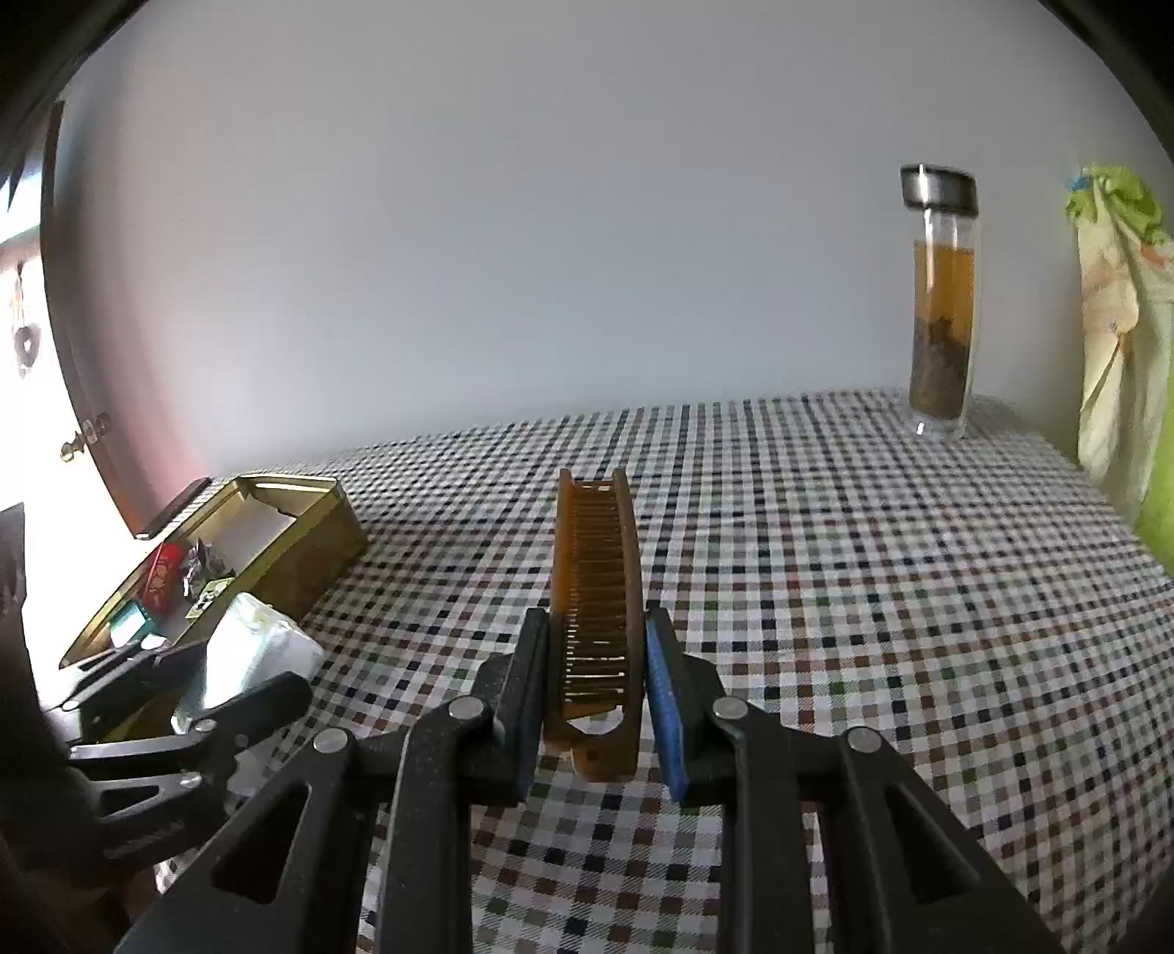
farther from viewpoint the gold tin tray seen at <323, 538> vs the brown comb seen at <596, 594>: the gold tin tray
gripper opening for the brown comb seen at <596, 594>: 0.024 meters
